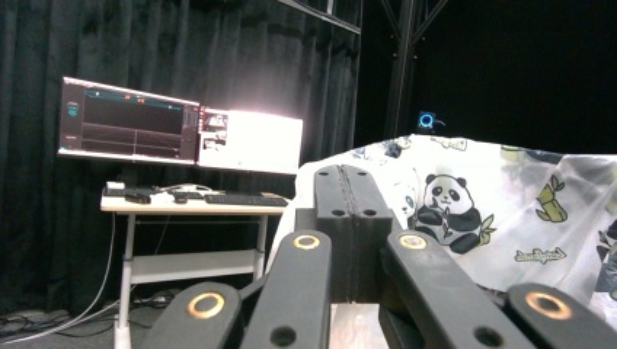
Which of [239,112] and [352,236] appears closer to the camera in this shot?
[352,236]

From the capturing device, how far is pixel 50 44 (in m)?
1.565

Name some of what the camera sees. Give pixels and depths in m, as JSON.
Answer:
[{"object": "desk", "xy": [192, 207], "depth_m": 1.409}]

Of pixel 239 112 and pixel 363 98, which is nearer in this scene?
pixel 363 98

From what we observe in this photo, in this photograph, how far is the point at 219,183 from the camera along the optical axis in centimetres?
201.2

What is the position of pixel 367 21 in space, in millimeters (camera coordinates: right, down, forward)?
(264, -700, 1423)

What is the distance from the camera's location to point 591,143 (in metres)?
0.942

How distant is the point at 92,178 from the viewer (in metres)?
1.665

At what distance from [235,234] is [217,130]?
2.236 feet

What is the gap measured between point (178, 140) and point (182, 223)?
0.511 metres

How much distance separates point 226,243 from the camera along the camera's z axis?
200.3 cm

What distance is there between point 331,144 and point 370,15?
1.143 metres

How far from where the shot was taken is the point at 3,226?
155.2 cm

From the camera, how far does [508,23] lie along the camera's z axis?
1.172 m

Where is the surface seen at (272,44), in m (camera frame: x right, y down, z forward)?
(-0.249, -0.904, 2.169)

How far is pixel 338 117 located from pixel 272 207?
114.3 cm

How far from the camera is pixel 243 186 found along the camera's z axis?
6.891 ft

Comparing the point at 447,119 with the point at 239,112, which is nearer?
the point at 447,119
